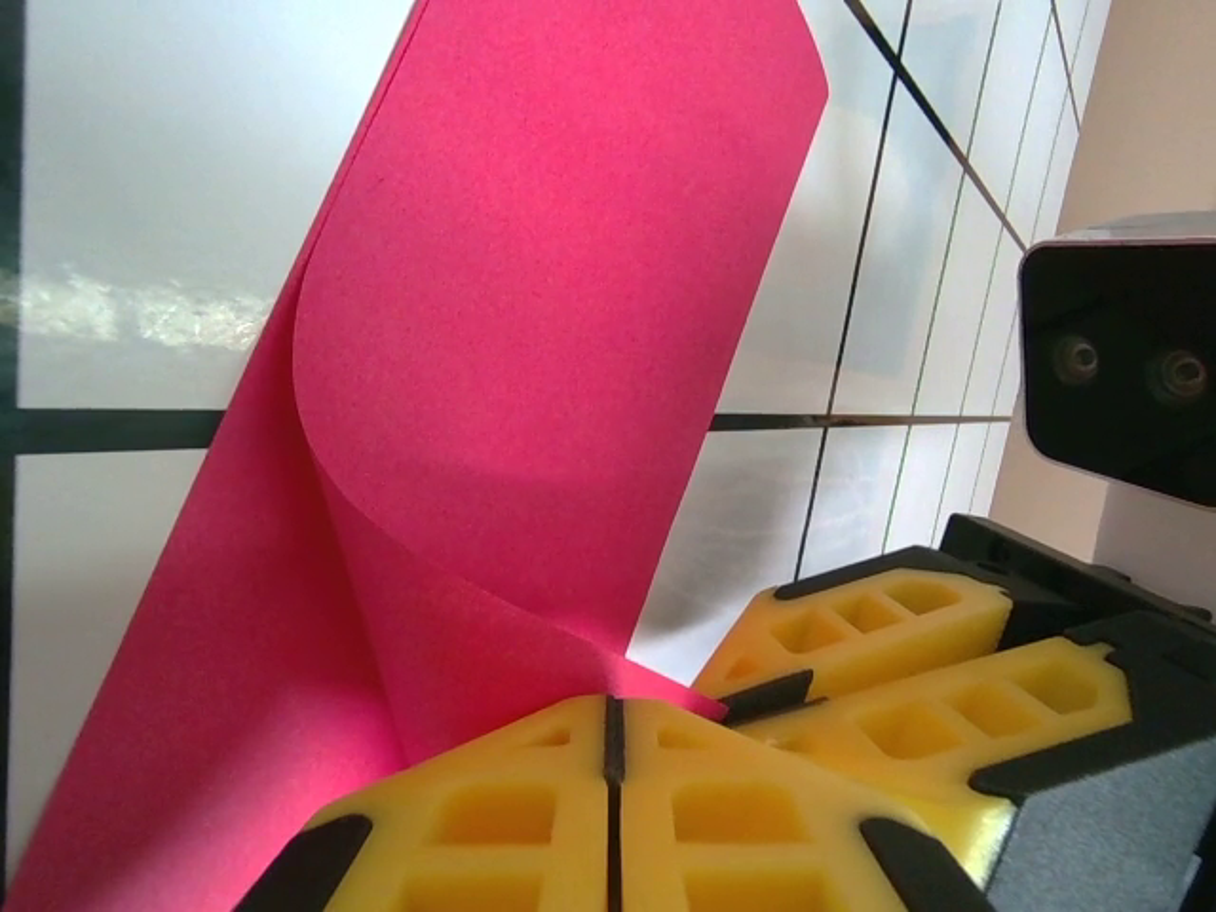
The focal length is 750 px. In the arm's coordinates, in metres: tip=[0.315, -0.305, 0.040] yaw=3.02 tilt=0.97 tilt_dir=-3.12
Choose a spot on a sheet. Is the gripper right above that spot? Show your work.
Sheet: at (553, 342)
Where the gripper would land: (443, 653)
Error right in the picture ≈ 0.027 m
Error up in the picture ≈ 0.043 m
Picture right, in the arm's axes = (cos(yaw), sin(yaw)) = (cos(3.02), sin(3.02)) = (-0.993, 0.121)
Picture up, in the arm's axes = (-sin(yaw), cos(yaw)) = (-0.121, -0.993)
Move = error right · picture right + error up · picture up = 0.027 · (-0.993, 0.121) + 0.043 · (-0.121, -0.993) = (-0.032, -0.039) m
Goal = tip + move = (0.315, -0.305) + (-0.032, -0.039) = (0.283, -0.344) m
Length of the move = √((-0.032)² + (-0.039)²) = 0.050 m
Lined up (within 0.02 m)? 0.050 ≥ 0.02, so no
